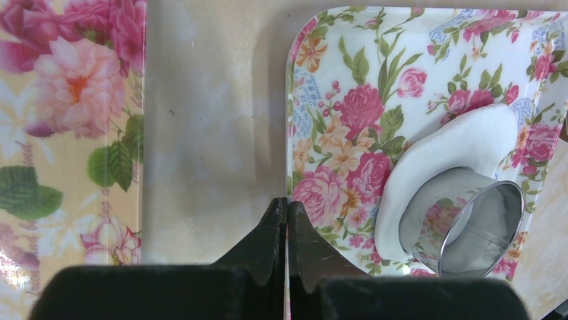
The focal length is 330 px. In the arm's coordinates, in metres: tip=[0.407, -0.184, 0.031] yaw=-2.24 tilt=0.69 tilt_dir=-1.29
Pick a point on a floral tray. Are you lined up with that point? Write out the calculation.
Floral tray: at (396, 68)
Spot straight below the gripper: (276, 200)
Gap right in the picture: about 0.064 m
Gap up in the picture: about 0.061 m
Picture right, in the arm's axes = (cos(yaw), sin(yaw)) = (cos(-2.24), sin(-2.24)) = (-0.620, -0.784)
Picture up, in the arm's axes = (-sin(yaw), cos(yaw)) = (0.784, -0.620)
Move = gap right * picture right + gap up * picture up = 0.064 * (-0.620, -0.784) + 0.061 * (0.784, -0.620) = (0.008, -0.088) m
Goal = tip + move = (0.407, -0.184) + (0.008, -0.088) = (0.415, -0.272) m
Distance to move = sqrt(0.008^2 + (-0.088)^2) = 0.088 m
Lined up (within 0.02 m)? 0.088 >= 0.02, so no
